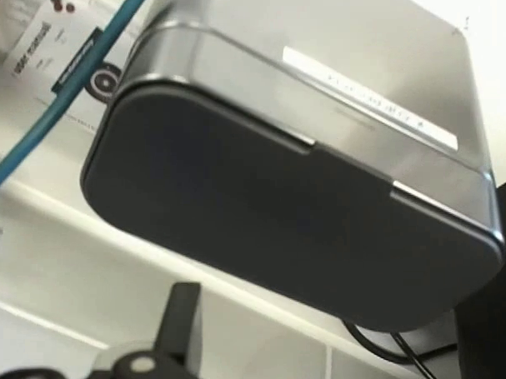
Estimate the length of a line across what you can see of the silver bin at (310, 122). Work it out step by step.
Actual size ~ 22.2 cm
Opposite edges: (131, 50), (498, 202)
Apparent size = sqrt((498 - 131)**2 + (202 - 50)**2) = 397 px
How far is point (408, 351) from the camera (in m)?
0.64
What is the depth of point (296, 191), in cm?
32.2
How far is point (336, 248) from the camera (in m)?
0.35
